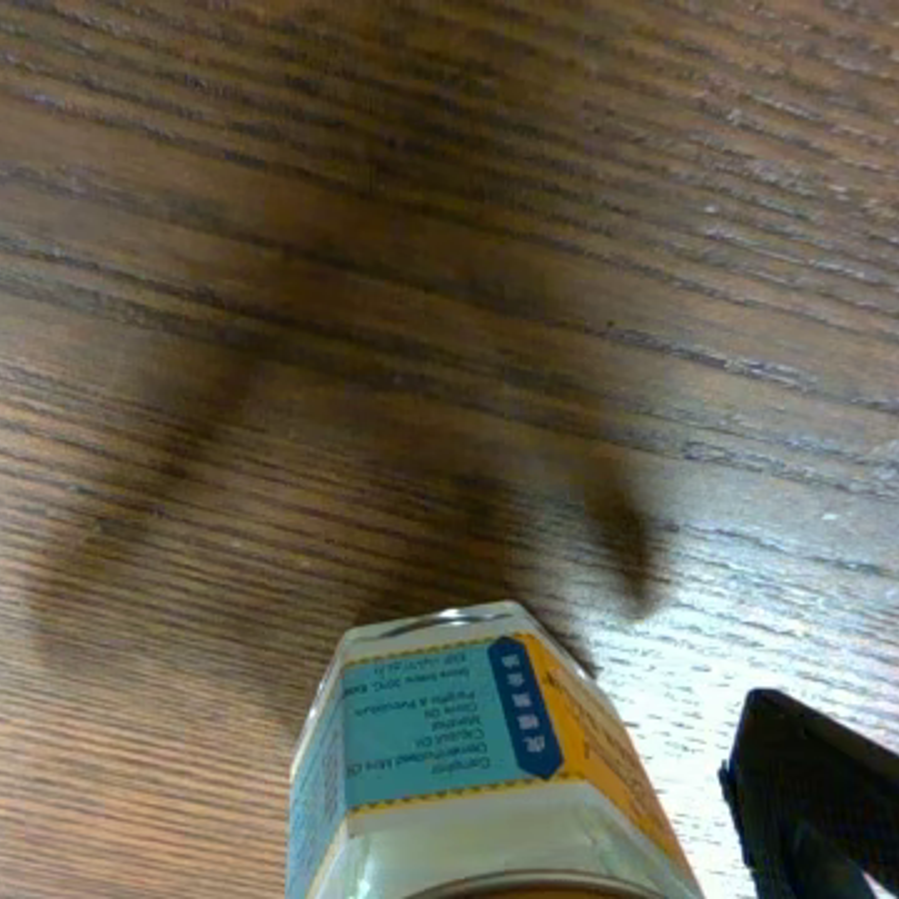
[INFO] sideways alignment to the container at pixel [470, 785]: 13 mm to the right
